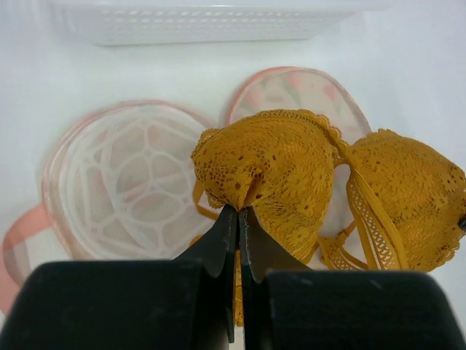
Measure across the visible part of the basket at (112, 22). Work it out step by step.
Physical span ≈ 30.0 cm
Opposite edges: (52, 22), (335, 22)
Span in the image = 335 - 52 = 283 px
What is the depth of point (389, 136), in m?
0.25
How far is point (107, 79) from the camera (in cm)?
28.6
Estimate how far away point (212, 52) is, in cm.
33.2
